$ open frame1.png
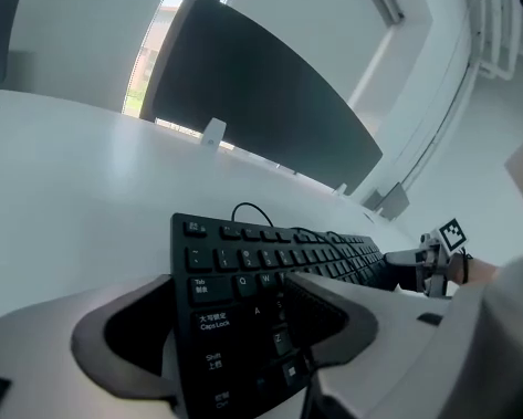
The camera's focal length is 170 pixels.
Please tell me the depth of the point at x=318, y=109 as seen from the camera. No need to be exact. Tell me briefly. About 36 cm from the camera.
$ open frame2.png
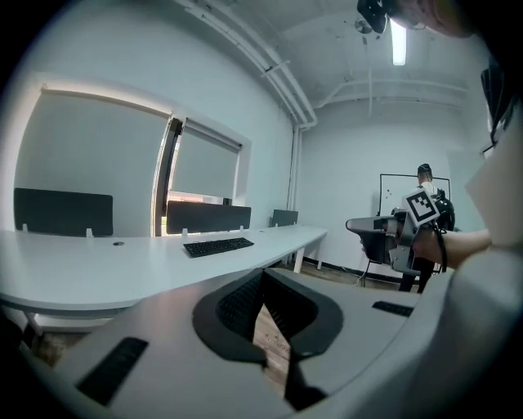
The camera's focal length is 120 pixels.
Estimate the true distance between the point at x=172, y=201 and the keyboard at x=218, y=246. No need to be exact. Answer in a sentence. It's about 44 cm.
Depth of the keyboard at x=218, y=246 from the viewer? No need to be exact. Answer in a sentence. It's 67 cm away.
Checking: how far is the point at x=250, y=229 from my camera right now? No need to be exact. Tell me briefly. 136 cm or so.
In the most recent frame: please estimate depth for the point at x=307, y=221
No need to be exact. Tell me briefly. Approximately 230 cm.
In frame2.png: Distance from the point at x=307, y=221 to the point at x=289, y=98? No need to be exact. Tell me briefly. Just about 215 cm.
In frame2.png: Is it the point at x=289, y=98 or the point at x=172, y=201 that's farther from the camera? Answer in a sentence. The point at x=289, y=98 is further.
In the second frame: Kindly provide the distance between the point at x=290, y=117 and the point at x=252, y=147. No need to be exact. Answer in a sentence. The distance is about 138 cm.
